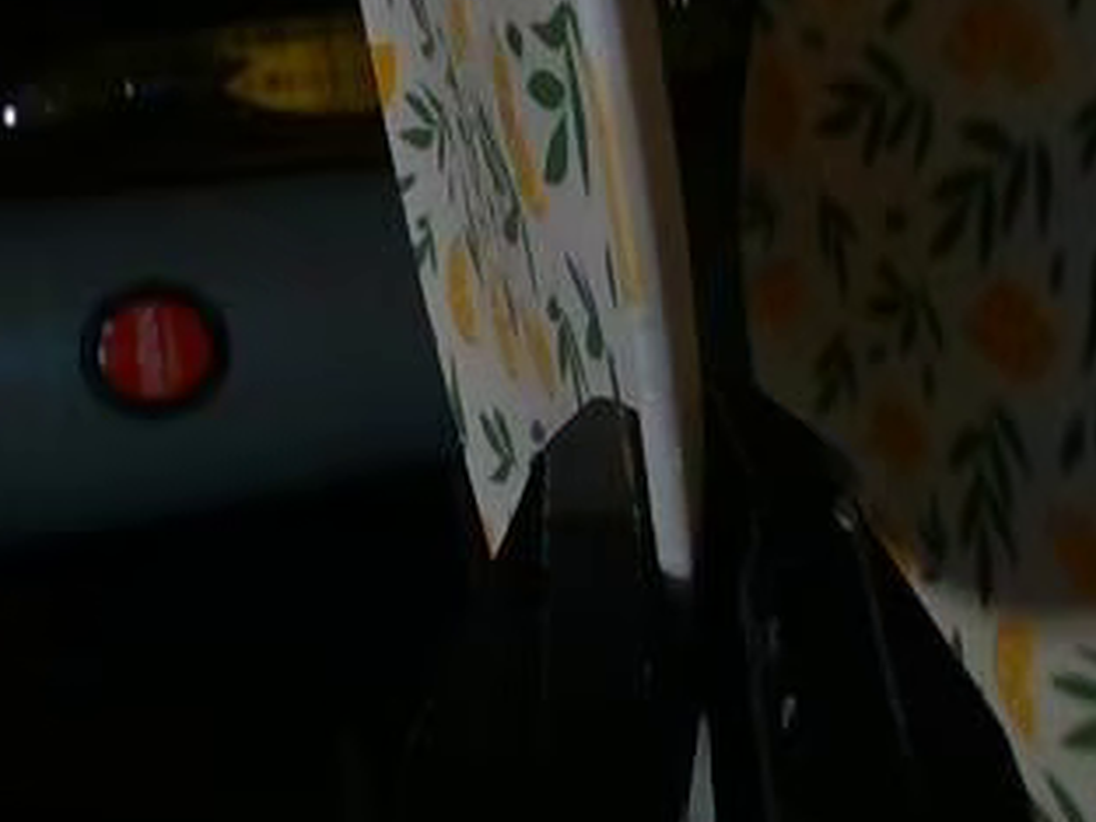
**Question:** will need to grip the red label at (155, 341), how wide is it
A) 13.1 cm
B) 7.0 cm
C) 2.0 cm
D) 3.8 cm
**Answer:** D

